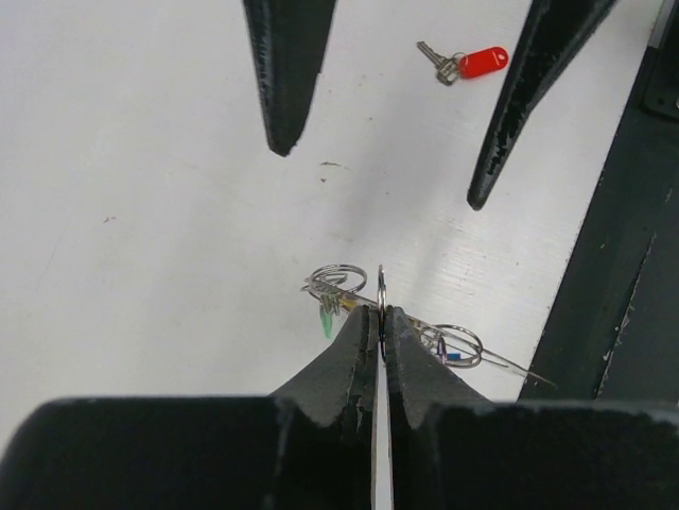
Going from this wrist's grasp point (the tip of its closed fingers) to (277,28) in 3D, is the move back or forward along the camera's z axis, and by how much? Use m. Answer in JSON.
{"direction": "back", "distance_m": 0.034}

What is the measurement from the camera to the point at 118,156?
1.505 feet

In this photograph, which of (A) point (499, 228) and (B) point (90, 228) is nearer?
(A) point (499, 228)

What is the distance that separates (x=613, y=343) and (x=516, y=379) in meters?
0.091

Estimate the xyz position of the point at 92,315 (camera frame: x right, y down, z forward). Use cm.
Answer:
(-22.5, 5.5, 44.6)

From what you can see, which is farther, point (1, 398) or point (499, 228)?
point (1, 398)

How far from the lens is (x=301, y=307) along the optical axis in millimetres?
418

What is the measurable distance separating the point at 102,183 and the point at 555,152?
1.387 feet

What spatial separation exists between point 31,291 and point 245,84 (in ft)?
0.912

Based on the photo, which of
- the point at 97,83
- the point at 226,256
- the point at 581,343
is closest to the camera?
the point at 581,343

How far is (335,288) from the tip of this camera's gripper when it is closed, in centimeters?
26.3

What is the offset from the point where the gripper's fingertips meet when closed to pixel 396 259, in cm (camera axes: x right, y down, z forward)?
(3.7, -1.6, 26.2)

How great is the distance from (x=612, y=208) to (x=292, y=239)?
290 millimetres

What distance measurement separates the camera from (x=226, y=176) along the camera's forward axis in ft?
1.447

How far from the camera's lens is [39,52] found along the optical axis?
1.584 ft

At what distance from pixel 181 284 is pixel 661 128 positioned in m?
0.460

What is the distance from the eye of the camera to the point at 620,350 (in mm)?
373

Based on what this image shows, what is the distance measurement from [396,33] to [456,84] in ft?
0.250

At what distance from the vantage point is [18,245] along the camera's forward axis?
0.463m

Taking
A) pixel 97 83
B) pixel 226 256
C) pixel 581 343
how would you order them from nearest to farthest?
1. pixel 581 343
2. pixel 226 256
3. pixel 97 83

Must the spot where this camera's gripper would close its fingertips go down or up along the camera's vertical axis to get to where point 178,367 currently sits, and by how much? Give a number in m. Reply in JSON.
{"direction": "down", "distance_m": 0.081}

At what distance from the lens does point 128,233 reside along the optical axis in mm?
449

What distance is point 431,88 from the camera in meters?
0.422

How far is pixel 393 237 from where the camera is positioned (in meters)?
0.413

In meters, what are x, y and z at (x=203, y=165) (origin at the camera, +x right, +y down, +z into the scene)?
(-0.126, -0.083, 0.445)

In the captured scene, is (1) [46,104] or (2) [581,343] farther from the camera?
(1) [46,104]

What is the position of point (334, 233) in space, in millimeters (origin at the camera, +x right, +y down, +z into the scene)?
(-3, -20, 421)
